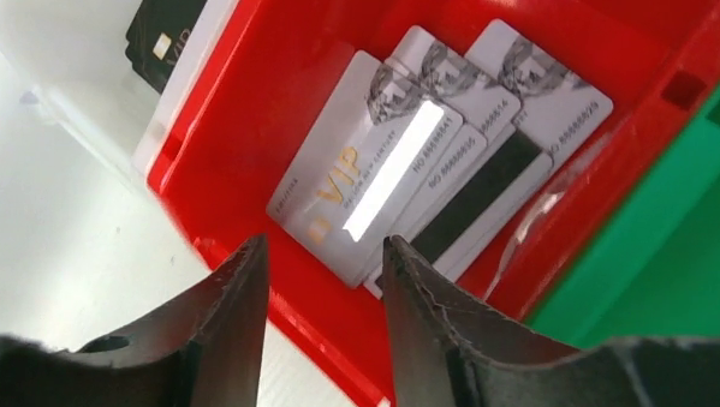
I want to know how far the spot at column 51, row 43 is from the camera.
Estimated at 23.2 cm.

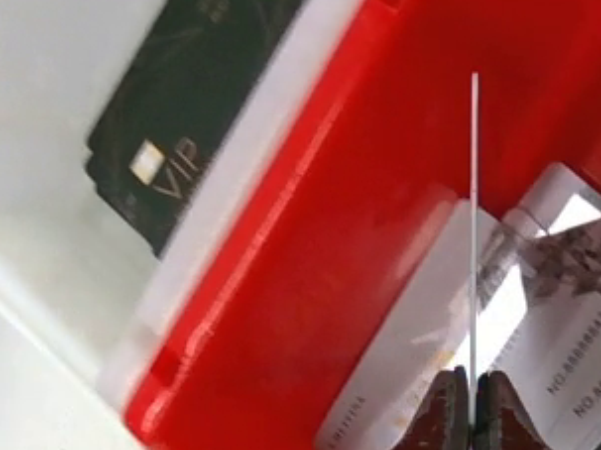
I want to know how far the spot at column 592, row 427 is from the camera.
Estimated at 20.2 cm.

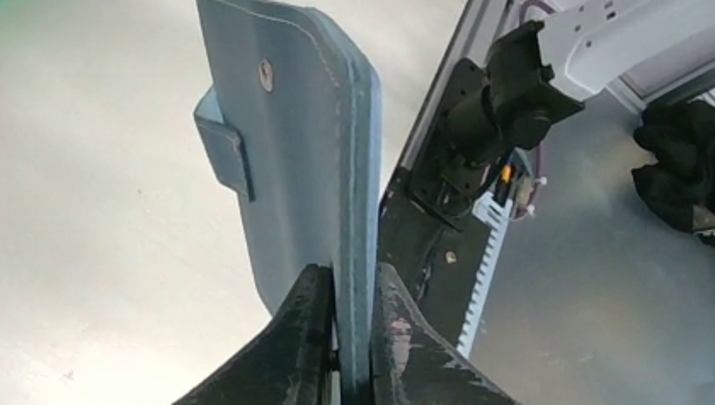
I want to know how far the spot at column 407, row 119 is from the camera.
Estimated at 70.3 cm.

